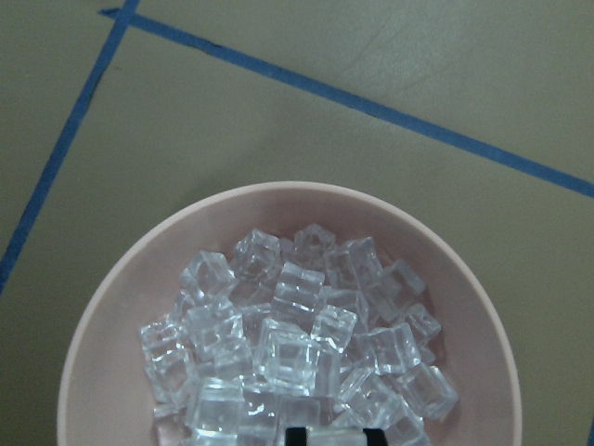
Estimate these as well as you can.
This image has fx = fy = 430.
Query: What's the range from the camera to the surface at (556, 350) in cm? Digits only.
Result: 28.8
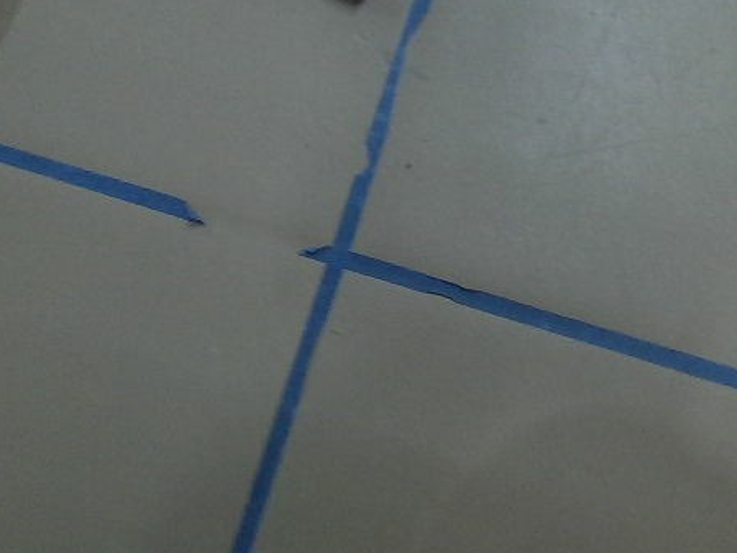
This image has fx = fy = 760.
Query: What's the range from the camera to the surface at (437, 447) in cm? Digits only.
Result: 38.7
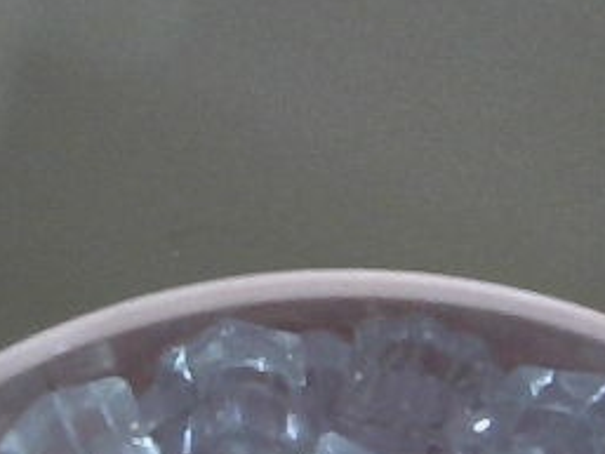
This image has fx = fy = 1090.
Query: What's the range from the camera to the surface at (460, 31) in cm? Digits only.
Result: 24.0
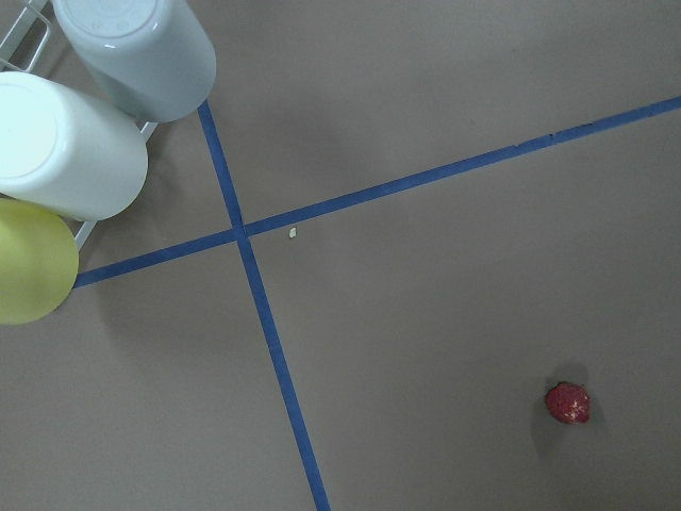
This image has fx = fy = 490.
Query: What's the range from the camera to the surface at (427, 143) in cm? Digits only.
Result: 40.3
